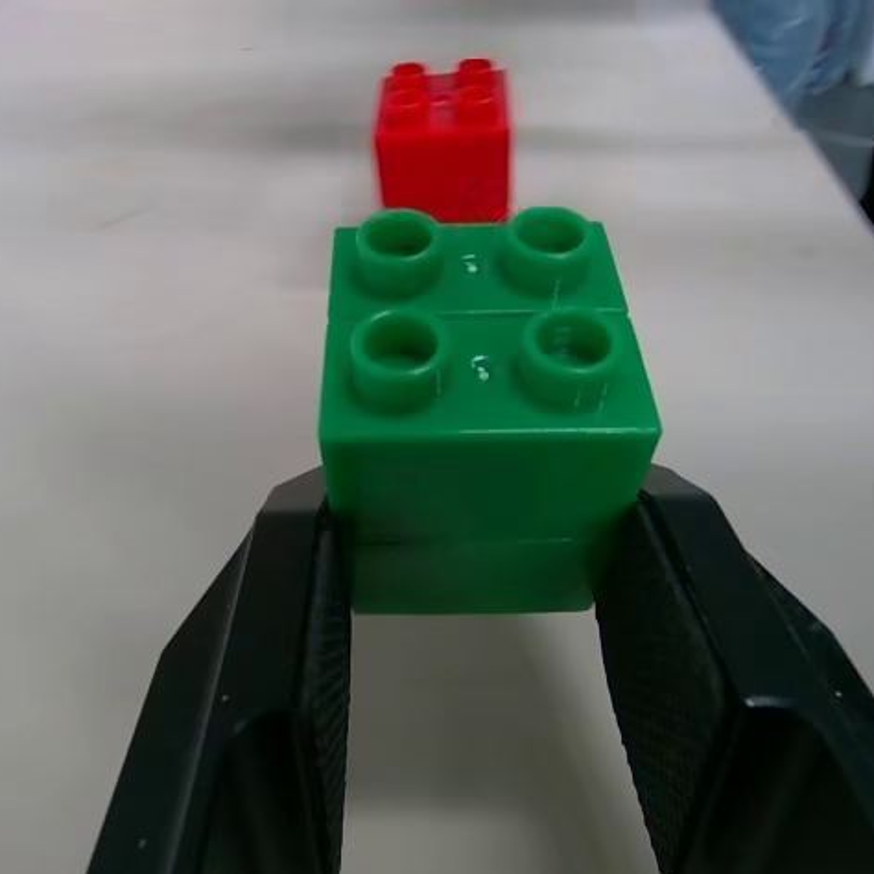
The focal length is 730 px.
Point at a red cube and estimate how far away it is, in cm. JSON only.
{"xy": [441, 139], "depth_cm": 16.0}
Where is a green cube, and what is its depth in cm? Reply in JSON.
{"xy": [478, 415], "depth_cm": 7.4}
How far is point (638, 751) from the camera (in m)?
0.07
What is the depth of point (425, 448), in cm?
7.3
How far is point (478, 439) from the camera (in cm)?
7.2
